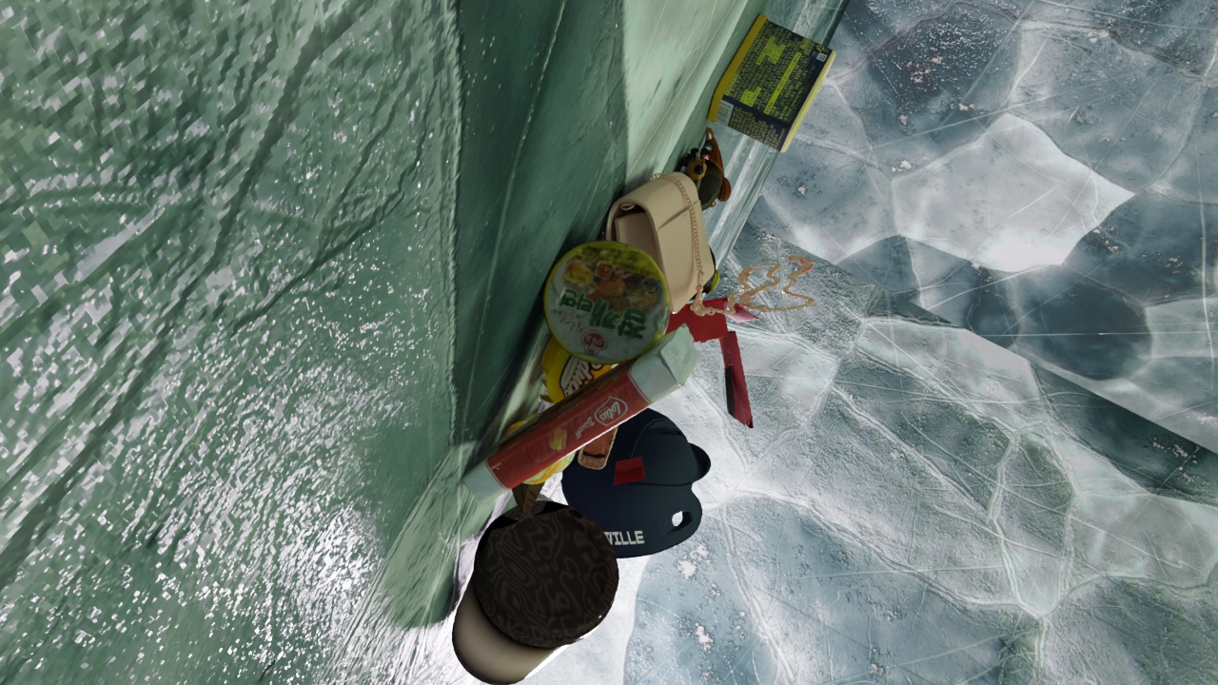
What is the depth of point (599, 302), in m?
0.68
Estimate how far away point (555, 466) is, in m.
0.84
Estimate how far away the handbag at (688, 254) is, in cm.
84.0
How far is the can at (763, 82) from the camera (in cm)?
106.6
